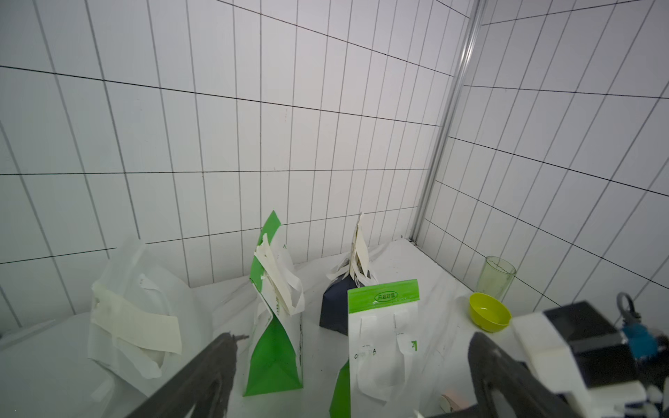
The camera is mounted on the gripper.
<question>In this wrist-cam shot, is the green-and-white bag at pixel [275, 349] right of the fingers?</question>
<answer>No.</answer>
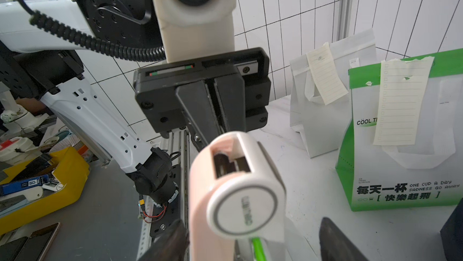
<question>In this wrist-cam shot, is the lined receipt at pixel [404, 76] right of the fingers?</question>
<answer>Yes.</answer>
